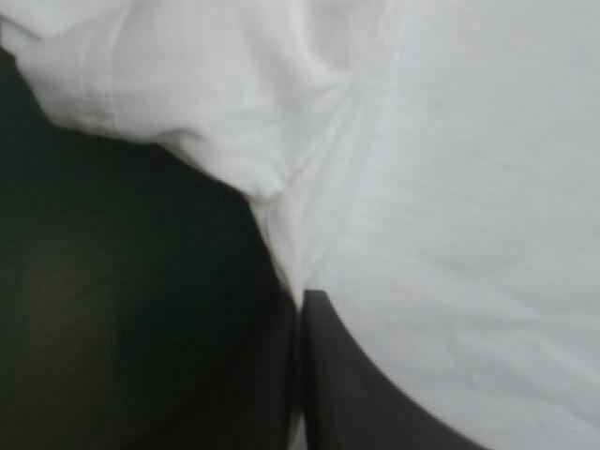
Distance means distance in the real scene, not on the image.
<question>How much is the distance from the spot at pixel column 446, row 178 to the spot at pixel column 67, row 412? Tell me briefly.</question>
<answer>Around 130 millimeters, point to point.</answer>
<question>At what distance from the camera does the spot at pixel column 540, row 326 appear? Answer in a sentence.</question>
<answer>The depth is 143 millimeters.</answer>
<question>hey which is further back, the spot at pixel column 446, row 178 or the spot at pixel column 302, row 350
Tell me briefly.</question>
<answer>Farther: the spot at pixel column 446, row 178</answer>
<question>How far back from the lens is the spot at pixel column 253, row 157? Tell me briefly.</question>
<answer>Estimated at 132 millimeters.</answer>
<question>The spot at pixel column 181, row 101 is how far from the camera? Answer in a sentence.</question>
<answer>Its depth is about 128 millimeters.</answer>
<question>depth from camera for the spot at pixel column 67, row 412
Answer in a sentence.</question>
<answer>The depth is 132 millimeters.</answer>
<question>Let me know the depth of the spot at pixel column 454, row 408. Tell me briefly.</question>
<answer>Looks like 141 millimeters.</answer>
